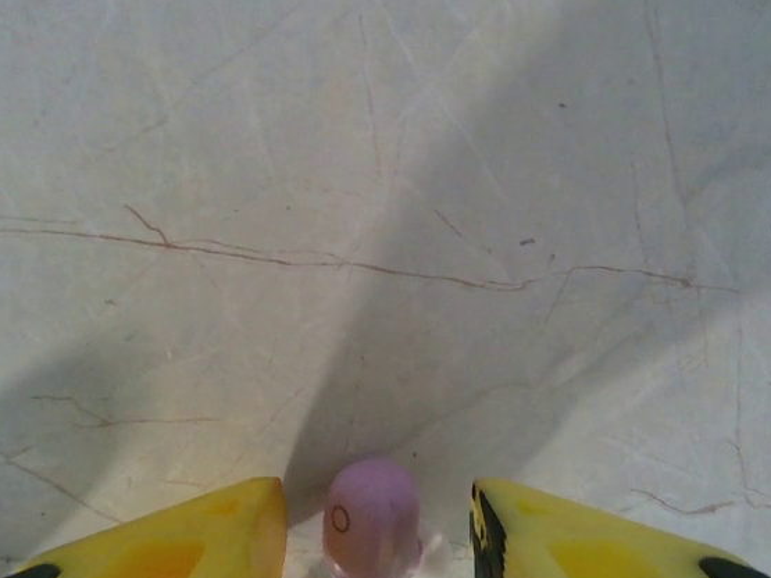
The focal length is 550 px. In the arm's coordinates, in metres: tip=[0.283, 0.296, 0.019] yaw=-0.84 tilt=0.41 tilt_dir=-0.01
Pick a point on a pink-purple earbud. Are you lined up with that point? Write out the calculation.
Pink-purple earbud: at (371, 527)
Spot straight below the gripper: (377, 506)
Gap right in the picture ≈ -0.004 m
Gap up in the picture ≈ 0.001 m
Picture right, in the arm's axes = (cos(yaw), sin(yaw)) = (cos(-0.84), sin(-0.84)) = (0.667, -0.745)
Picture up, in the arm's axes = (-sin(yaw), cos(yaw)) = (0.745, 0.667)
Move = gap right × picture right + gap up × picture up = -0.004 × (0.667, -0.745) + 0.001 × (0.745, 0.667) = (-0.002, 0.004) m
Goal = tip + move = (0.283, 0.296) + (-0.002, 0.004) = (0.281, 0.300) m
Length of the move = √((-0.002)² + 0.004²) = 0.004 m
Lined up (within 0.02 m)? 0.004 < 0.02, so yes
